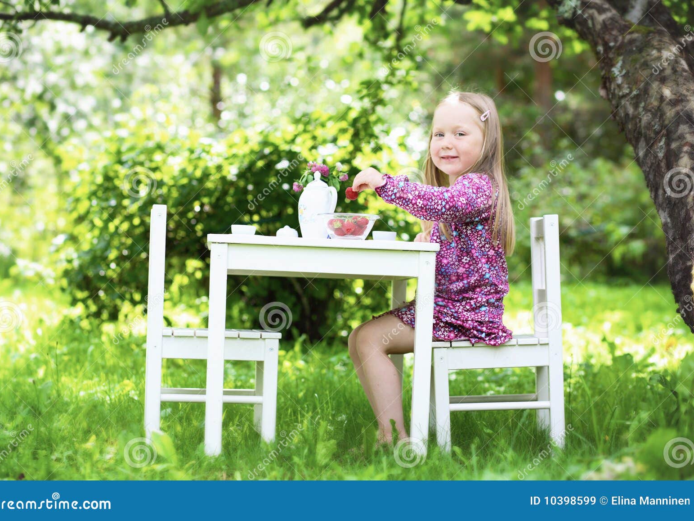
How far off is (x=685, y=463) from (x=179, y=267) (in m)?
3.42

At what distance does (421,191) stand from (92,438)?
57.7 inches

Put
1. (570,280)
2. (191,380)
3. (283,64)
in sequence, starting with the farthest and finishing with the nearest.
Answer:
1. (283,64)
2. (570,280)
3. (191,380)

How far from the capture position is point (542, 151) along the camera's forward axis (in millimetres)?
11953

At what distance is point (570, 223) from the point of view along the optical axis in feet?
35.8

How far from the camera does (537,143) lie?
12.6 m

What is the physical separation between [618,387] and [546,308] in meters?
0.83

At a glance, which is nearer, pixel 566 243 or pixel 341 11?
pixel 341 11

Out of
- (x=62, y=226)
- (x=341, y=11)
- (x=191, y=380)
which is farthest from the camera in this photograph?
(x=62, y=226)

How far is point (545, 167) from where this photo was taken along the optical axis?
1177cm

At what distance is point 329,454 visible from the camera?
2.50m

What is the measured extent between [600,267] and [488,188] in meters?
8.87

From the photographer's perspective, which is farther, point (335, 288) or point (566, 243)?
point (566, 243)

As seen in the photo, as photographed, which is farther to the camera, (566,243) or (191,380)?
(566,243)

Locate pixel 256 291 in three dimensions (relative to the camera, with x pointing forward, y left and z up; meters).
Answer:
(4.63, 0.56, -0.19)

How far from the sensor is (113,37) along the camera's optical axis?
394 cm

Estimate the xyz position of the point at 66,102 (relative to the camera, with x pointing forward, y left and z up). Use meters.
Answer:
(11.44, 4.26, 2.40)

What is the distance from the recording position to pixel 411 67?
4361mm

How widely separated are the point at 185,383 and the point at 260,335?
1.37m

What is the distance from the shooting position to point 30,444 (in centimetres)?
266

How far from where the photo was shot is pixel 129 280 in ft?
15.5

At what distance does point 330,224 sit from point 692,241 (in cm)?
130

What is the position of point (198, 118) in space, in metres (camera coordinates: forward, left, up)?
(12.73, 2.51, 2.40)
